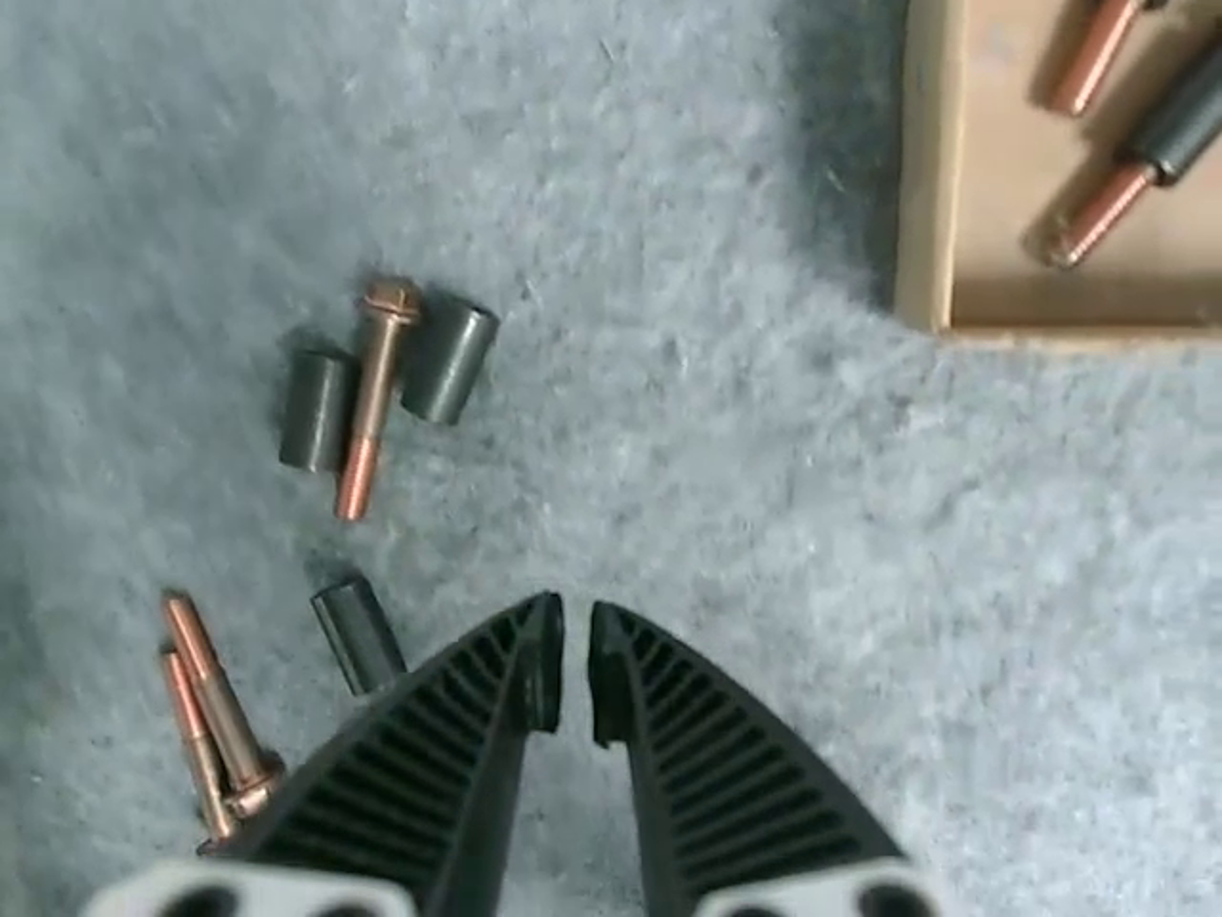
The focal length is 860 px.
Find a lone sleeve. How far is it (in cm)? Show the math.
Position in the image: (358, 635)
Edges: (331, 646), (387, 620)
Span in pixels = √((387 − 331)² + (646 − 620)²) = 62 px
Physical span ≈ 1.8 cm
Depth = focal length × physical span / span in pixels = 860 × 1.8 / 62 = 25.0 cm
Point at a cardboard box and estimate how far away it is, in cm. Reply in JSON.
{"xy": [927, 172], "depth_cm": 19.7}
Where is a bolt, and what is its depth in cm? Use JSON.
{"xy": [373, 392], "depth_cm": 25.1}
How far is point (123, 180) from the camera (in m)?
0.260
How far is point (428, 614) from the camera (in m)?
0.268
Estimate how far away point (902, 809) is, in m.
0.258
